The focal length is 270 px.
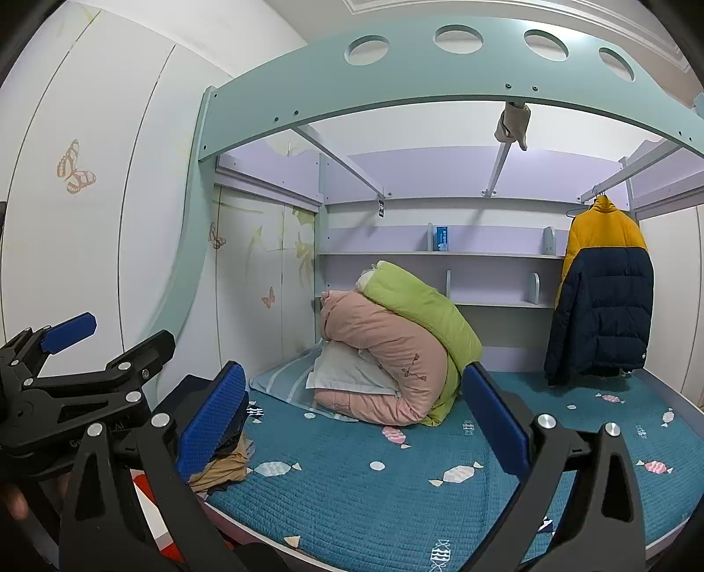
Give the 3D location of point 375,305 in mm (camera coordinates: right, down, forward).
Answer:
(82, 62, 1008)

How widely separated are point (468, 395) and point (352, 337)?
0.912m

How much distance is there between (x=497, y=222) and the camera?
1.238 meters

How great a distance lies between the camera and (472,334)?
3.551 feet

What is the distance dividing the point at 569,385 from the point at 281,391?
138.1cm

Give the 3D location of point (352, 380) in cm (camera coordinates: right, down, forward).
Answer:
(-0.5, 33.8, 95.7)

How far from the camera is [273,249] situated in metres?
1.219

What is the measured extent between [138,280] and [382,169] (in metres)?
1.315

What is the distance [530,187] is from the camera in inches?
43.72

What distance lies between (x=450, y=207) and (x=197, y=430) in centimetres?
146.8

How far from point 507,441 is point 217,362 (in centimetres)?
105.4

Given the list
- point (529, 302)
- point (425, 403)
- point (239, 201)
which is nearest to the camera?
point (425, 403)

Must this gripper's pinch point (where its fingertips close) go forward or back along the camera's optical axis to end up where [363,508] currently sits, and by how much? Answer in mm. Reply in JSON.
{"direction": "forward", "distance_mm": 364}

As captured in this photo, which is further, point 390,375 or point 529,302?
point 529,302

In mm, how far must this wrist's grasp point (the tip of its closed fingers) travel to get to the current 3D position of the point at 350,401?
880

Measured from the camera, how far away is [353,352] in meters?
1.016

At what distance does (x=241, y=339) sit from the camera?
1.049 m

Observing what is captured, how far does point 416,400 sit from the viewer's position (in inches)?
33.58

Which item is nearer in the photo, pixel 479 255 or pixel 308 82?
pixel 308 82

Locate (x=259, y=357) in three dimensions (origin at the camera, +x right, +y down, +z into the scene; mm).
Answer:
(-427, 313, 1156)

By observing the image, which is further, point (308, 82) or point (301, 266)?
point (301, 266)

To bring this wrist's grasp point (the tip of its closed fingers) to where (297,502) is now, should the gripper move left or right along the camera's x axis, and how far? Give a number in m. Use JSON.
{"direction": "left", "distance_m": 0.139}

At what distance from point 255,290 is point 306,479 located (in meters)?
0.796

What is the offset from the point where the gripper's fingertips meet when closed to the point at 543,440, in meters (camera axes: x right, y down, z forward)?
(0.055, 0.008, -0.073)

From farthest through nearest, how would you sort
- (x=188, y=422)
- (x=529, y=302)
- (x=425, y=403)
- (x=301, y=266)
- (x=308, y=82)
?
1. (x=301, y=266)
2. (x=529, y=302)
3. (x=425, y=403)
4. (x=308, y=82)
5. (x=188, y=422)

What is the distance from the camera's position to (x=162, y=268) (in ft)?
2.280

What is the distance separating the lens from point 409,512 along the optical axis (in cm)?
47.1
